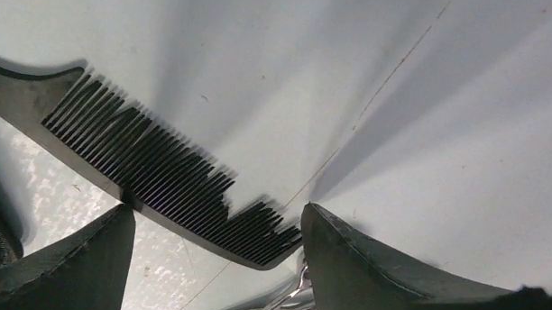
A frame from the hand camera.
Prompt: In which direction and by how much should the end effector translate sideways to align with the scissors (centimeters)? Roughly is fine. Say it as you would aloud.
Response: four centimetres right

Prompt: left or right of the gripper, the black comb near x=95, y=129?
Response: left

